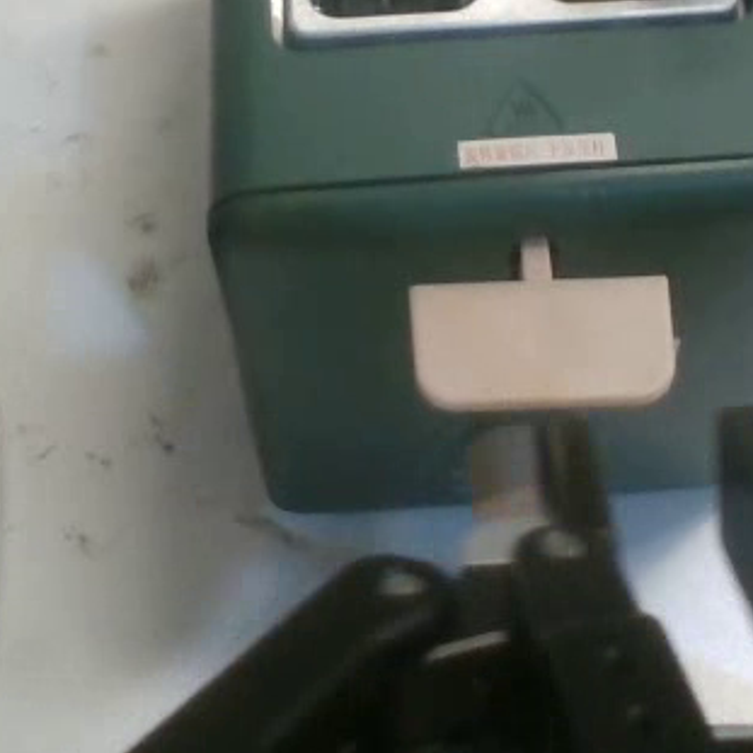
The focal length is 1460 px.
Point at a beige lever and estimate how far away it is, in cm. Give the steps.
Position in the image: (536, 342)
Opposite edges: (412, 325), (671, 325)
Span in pixels = 671 - 412 = 259 px
Real span ~ 5.0 cm
Depth = focal length * real span / span in pixels = 1460 * 5.0 / 259 = 28.2 cm
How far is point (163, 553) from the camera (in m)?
0.406
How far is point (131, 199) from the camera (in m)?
0.471
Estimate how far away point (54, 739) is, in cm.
37.9
